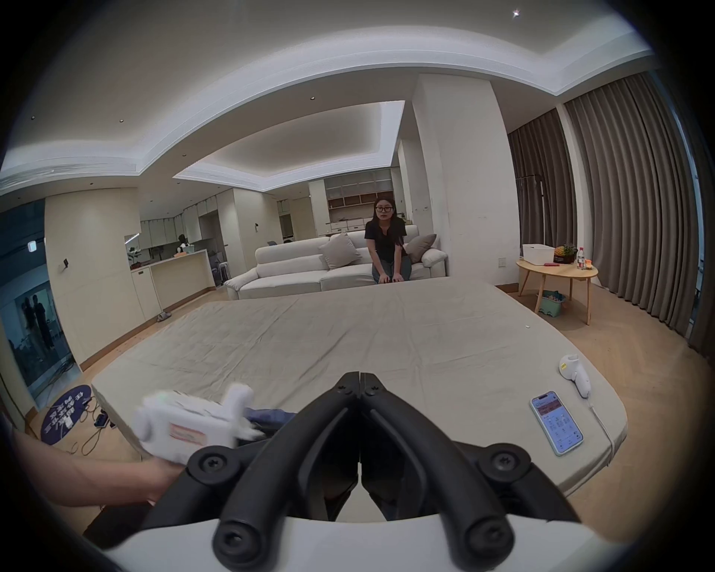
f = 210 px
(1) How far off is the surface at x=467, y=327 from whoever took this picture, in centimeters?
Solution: 62.9 centimeters
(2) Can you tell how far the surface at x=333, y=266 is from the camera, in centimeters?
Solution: 259.0 centimeters
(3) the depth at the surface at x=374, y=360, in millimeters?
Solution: 564 millimeters
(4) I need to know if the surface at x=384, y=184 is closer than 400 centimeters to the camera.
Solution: No
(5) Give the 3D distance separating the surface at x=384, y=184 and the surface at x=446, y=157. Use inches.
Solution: 164.2 inches
